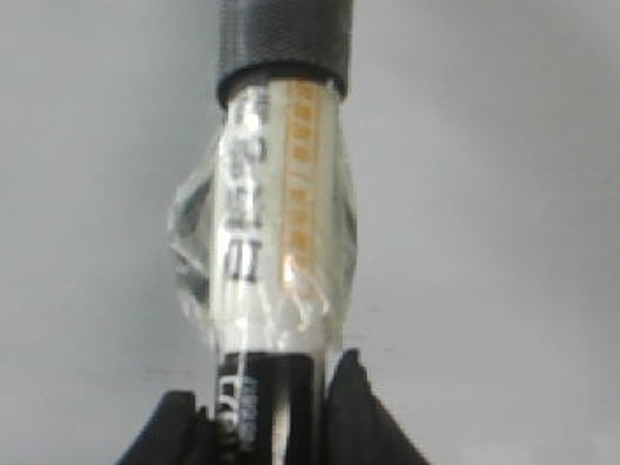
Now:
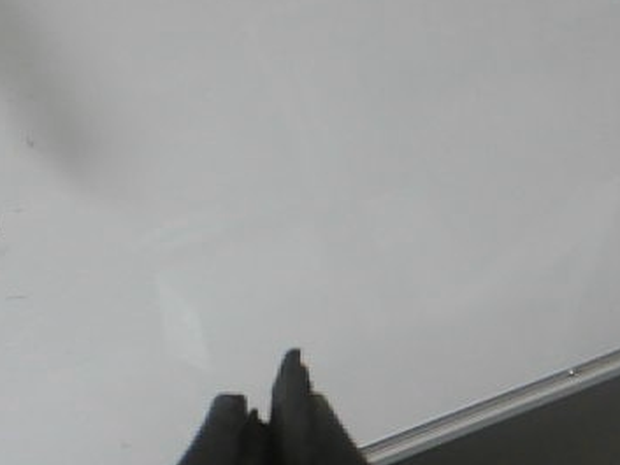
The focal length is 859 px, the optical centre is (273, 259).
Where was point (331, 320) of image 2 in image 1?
out of view
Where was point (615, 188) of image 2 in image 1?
out of view
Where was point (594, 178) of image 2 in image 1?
out of view
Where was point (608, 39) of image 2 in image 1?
out of view
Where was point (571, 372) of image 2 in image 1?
out of view
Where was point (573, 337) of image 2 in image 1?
out of view
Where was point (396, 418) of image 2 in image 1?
out of view
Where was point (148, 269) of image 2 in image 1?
out of view
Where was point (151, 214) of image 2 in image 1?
out of view
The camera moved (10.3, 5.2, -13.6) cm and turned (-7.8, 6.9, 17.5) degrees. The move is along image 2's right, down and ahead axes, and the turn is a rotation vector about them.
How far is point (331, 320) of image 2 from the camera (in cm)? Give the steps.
Same point in image 1: out of view, so can't triangulate
Depth ≈ 42.2 cm
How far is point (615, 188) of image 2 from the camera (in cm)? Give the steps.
Same point in image 1: out of view, so can't triangulate
Depth ≈ 43.2 cm
